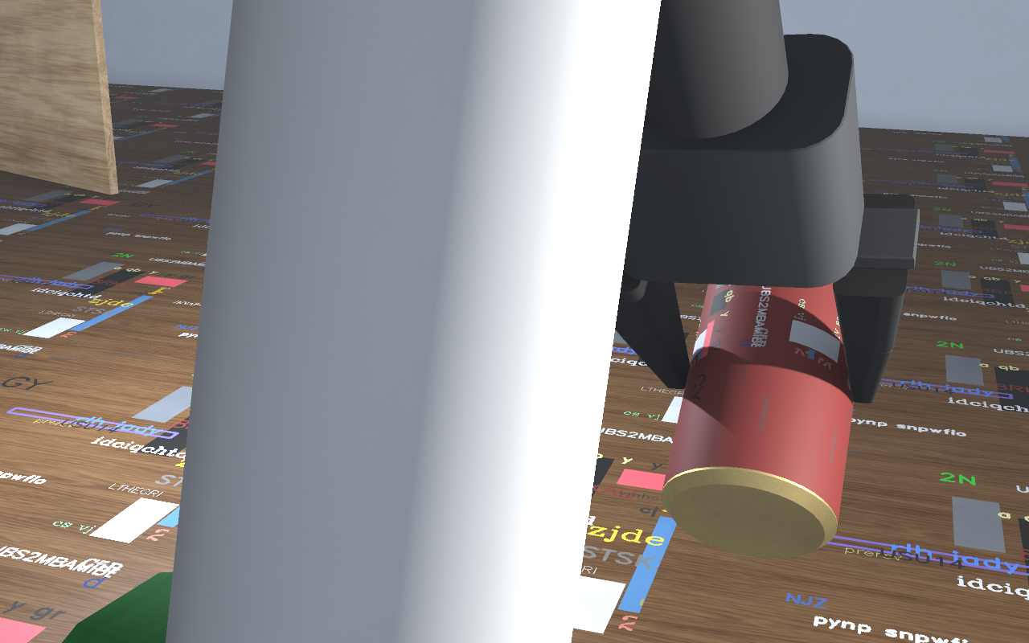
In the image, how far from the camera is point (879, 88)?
241.7cm

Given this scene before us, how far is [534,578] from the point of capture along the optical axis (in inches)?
8.29

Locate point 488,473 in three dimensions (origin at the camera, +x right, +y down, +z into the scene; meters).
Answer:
(-0.004, 0.026, 0.199)

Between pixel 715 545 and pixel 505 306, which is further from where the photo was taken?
pixel 715 545

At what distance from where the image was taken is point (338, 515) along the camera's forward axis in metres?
0.196

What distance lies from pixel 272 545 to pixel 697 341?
1.011ft

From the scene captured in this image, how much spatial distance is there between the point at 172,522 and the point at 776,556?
1.541 ft

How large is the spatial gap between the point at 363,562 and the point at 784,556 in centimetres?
29.8

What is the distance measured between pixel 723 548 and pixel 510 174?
1.015 ft

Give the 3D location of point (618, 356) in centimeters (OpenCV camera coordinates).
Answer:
(9.8, 3.3, 111.3)

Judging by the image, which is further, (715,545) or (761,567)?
(761,567)

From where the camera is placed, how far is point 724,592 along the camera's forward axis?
2.350ft

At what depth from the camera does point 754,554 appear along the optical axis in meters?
0.466

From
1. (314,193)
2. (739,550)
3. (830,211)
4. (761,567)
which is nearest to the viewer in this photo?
(314,193)

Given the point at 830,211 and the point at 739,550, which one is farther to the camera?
the point at 739,550

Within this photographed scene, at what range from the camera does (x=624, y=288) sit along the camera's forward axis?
41.2cm

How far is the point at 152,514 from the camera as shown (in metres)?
0.803

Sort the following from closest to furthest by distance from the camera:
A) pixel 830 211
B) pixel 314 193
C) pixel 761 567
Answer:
pixel 314 193, pixel 830 211, pixel 761 567

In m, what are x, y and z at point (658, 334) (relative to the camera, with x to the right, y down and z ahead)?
(0.054, 0.005, 0.444)

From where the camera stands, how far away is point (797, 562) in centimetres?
75.2

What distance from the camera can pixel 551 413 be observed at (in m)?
0.207

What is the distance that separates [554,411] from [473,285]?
0.029 metres

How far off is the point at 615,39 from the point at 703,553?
23.70 inches
